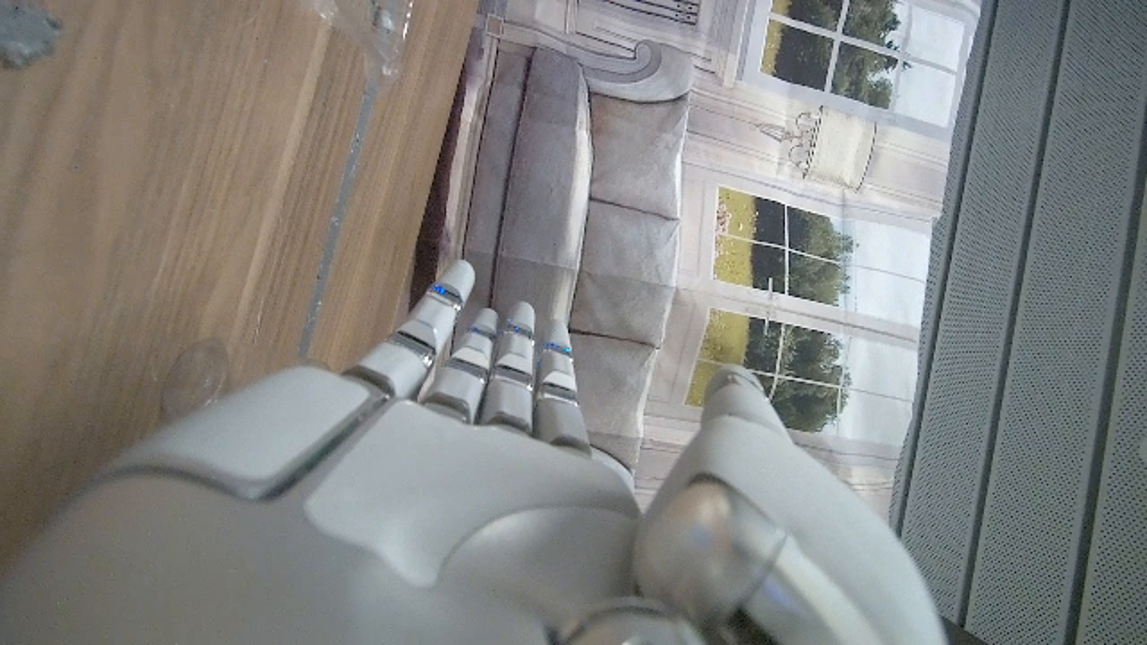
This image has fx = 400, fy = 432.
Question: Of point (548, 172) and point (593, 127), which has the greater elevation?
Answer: point (593, 127)

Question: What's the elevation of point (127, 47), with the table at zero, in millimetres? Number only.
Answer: 0

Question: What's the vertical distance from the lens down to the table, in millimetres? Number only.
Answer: 151

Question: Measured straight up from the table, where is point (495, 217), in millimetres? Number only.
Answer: 98

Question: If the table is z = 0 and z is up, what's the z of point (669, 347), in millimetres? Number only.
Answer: 406

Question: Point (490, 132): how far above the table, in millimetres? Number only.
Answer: 62

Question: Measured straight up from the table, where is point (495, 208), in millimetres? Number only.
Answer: 95

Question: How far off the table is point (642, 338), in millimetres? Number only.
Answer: 361

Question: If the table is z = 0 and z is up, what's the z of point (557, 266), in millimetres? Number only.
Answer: 203

